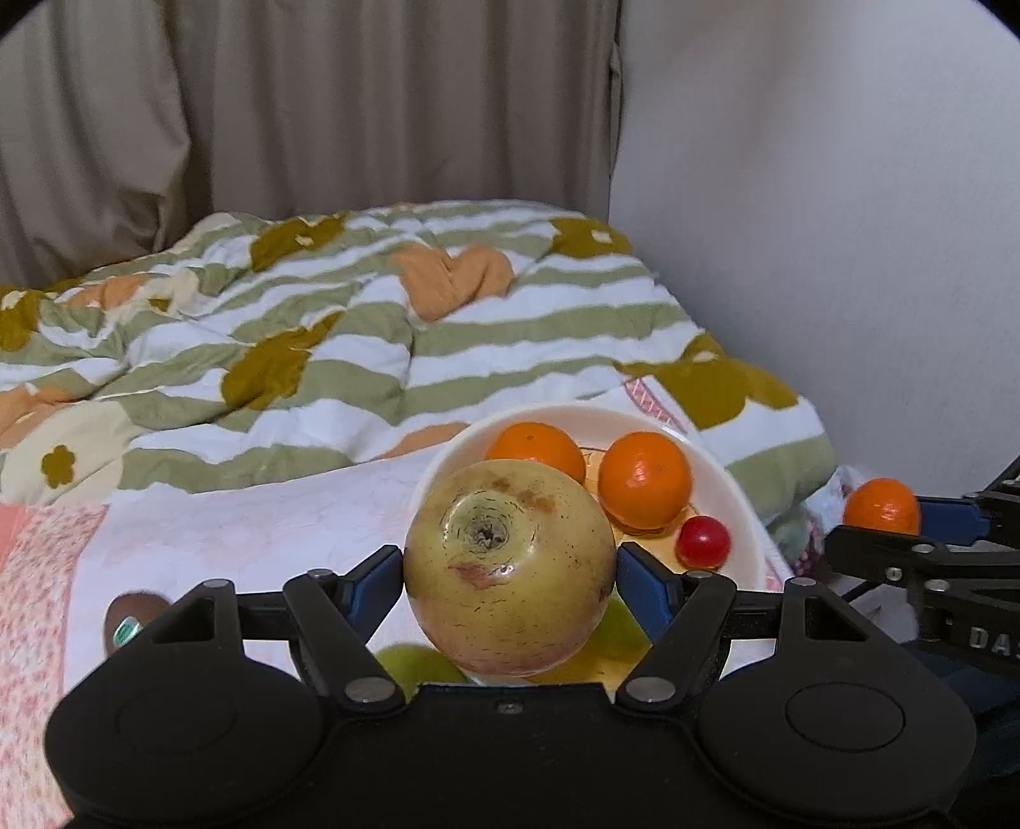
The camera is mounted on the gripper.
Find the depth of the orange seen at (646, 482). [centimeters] 26.0
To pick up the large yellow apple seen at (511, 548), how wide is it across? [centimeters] 6.2
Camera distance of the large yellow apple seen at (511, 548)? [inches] 4.9
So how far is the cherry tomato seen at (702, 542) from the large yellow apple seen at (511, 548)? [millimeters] 168
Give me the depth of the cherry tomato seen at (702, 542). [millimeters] 250
